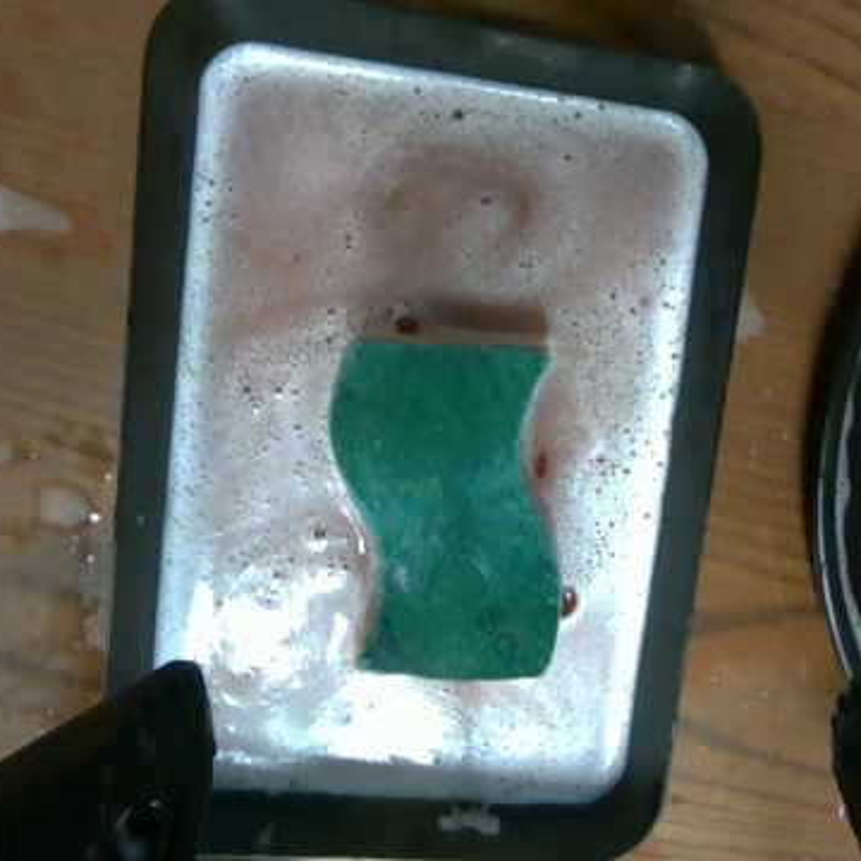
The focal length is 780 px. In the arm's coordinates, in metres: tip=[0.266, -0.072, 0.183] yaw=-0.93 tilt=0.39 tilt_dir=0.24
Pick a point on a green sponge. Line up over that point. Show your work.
Green sponge: at (450, 508)
Going straight down, the gripper lands at: (444, 485)
Gap right in the image ≈ 0.002 m
Gap up in the image ≈ -0.008 m
Image right, in the arm's axes = (cos(yaw), sin(yaw)) = (cos(-0.93), sin(-0.93)) = (0.598, -0.802)
Image up, in the arm's axes = (-sin(yaw), cos(yaw)) = (0.802, 0.598)
Move = gap right × image right + gap up × image up = 0.002 × (0.598, -0.802) + (-0.008) × (0.802, 0.598) = (-0.005, -0.006) m
Target = tip + move = (0.266, -0.072) + (-0.005, -0.006) = (0.261, -0.078) m
Distance to move = √((-0.005)² + (-0.006)²) = 0.008 m
Already lined up (within 0.02 m)? 0.008 < 0.02, so yes
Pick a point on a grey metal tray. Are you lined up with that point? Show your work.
Grey metal tray: at (450, 218)
Going straight down, the gripper lands at: (444, 485)
Gap right in the image ≈ 0.003 m
Gap up in the image ≈ 0.089 m
Image right, in the arm's axes = (cos(yaw), sin(yaw)) = (cos(-0.93), sin(-0.93)) = (0.598, -0.802)
Image up, in the arm's axes = (-sin(yaw), cos(yaw)) = (0.802, 0.598)
Move = gap right × image right + gap up × image up = 0.003 × (0.598, -0.802) + 0.089 × (0.802, 0.598) = (0.073, 0.051) m
Target = tip + move = (0.266, -0.072) + (0.073, 0.051) = (0.339, -0.021) m
Distance to move = √(0.073² + 0.051²) = 0.089 m
Lined up (within 0.02 m)? 0.089 ≥ 0.02, so no
